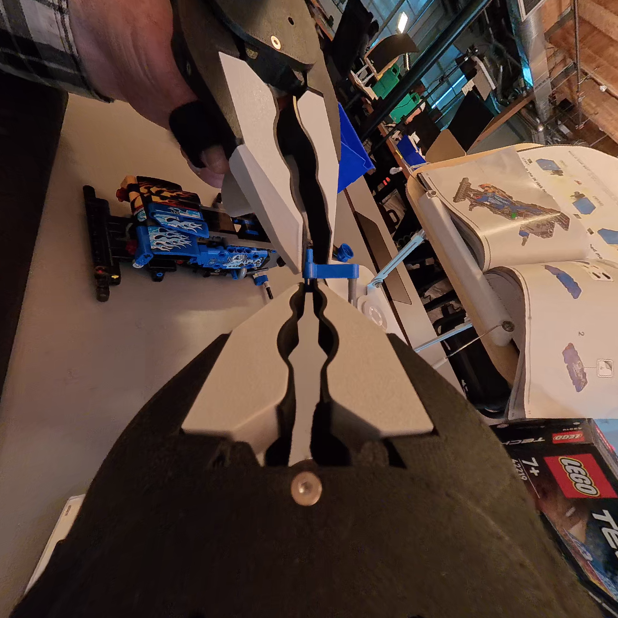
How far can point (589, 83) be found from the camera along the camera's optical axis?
4798 millimetres

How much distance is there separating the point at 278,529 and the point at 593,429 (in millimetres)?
306

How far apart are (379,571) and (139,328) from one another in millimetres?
220

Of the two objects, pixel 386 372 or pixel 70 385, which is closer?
pixel 386 372

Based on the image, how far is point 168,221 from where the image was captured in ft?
0.626

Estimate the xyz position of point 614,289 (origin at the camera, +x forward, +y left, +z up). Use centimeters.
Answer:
(24.4, -28.8, 1.9)

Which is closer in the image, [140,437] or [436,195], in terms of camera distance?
[140,437]

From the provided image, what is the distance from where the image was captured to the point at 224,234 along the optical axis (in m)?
0.228

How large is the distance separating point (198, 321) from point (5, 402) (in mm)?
123

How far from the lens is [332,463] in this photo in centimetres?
24.2

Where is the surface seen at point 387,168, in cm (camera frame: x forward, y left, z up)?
(239.6, -72.1, 129.6)

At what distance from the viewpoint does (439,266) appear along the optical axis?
2.148 metres

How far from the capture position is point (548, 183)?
1.161 ft

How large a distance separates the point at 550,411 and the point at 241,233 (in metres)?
0.320

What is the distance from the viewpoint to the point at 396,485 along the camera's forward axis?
1.96 inches

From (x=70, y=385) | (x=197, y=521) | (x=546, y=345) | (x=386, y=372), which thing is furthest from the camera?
(x=546, y=345)

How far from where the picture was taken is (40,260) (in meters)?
0.182

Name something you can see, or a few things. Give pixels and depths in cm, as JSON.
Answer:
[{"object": "instruction booklet", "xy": [521, 217], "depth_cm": 29.9}, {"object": "partly built model", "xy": [173, 234], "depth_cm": 19.8}]
